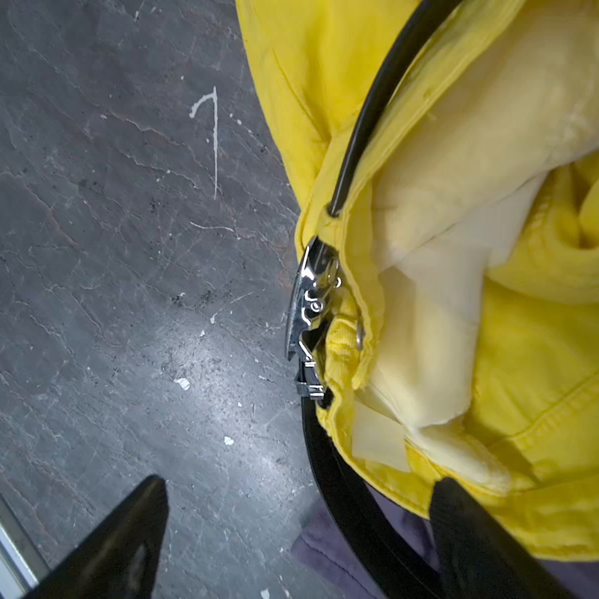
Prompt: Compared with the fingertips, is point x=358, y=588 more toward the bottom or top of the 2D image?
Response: bottom

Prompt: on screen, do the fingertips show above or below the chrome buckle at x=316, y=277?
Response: below

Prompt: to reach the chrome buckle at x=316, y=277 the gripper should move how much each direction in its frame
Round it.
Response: right by 0 centimeters, then up by 3 centimeters, then forward by 8 centimeters

